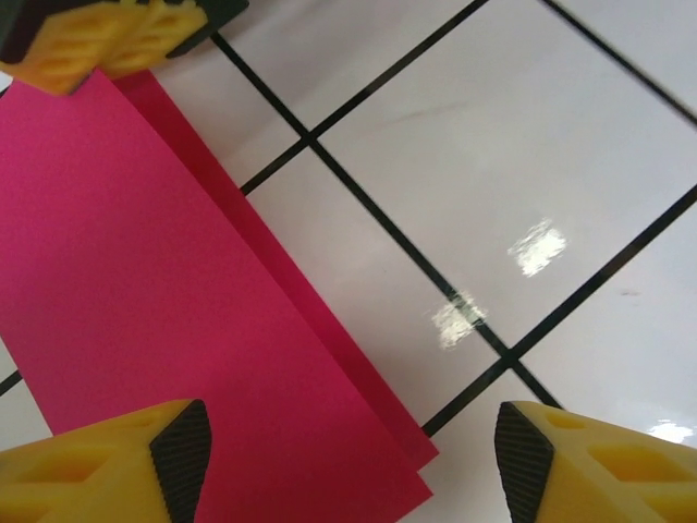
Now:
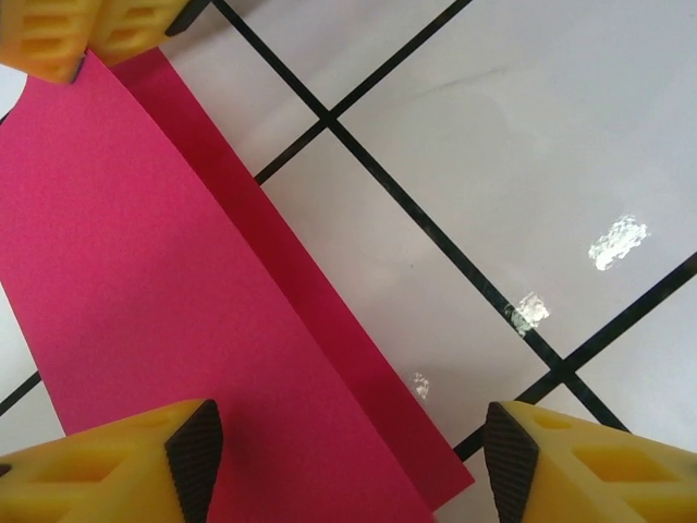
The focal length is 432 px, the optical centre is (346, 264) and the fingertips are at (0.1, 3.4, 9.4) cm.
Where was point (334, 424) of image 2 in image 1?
[325, 407]
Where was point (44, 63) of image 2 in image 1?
[49, 78]
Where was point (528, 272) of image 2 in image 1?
[476, 274]
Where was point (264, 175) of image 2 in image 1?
[248, 187]
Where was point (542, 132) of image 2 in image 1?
[490, 158]
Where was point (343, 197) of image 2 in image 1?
[322, 208]
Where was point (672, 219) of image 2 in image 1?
[586, 234]
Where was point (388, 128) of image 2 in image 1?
[362, 148]
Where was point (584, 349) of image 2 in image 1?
[526, 339]
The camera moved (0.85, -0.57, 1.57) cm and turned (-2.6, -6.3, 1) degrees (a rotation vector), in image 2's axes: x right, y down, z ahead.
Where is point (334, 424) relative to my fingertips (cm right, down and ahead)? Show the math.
Same point in image 1: (325, 407)
Lens distortion: small
Without the rotation = (325, 407) rotated by (2.6, 6.3, -1) degrees = (375, 386)
Disparity in x = 375 − 334 = 41 px
Pixels from centre = 375 − 346 = 29 px
Depth = (focal length × move right − pixels from centre × move ahead) / disparity = (432 × 0.85 − 29 × 1.57) / 41 = (367.2 − 45.53) / 41 = 321.67 / 41 = 7.8 cm
Right of the camera = (x − centre x) × depth / focal length = (334 − 346) × 7.8 / 432 = -0.2 cm
Down from the camera = (y − centre y) × depth / focal length = (424 − 264) × 7.8 / 432 = 2.9 cm
Offset = (right, down, depth) − fingertips = (-0.2, 2.9, 7.8) − (0.1, 3.4, 9.4) = (-0.3, -0.5, -1.6) cm
Between the fingers? maybe
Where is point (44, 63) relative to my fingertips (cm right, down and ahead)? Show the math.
Same point in image 1: (49, 78)
Lens distortion: small
Without the rotation = (49, 78) rotated by (2.6, 6.3, -1) degrees = (106, 72)
Disparity in x = 106 − 44 = 62 px
Pixels from centre = 106 − 346 = -240 px
Depth = (focal length × move right − pixels from centre × move ahead) / disparity = (432 × 0.85 − (-240) × 1.57) / 62 = (367.2 − (-376.8)) / 62 = 744 / 62 = 12.0 cm
Right of the camera = (x − centre x) × depth / focal length = (44 − 346) × 12.0 / 432 = -8.4 cm
Down from the camera = (y − centre y) × depth / focal length = (63 − 264) × 12.0 / 432 = -5.6 cm
Offset = (right, down, depth) − fingertips = (-8.4, -5.6, 12.0) − (0.1, 3.4, 9.4) = (-8.5, -9.0, 2.6) cm
Between the fingers? no
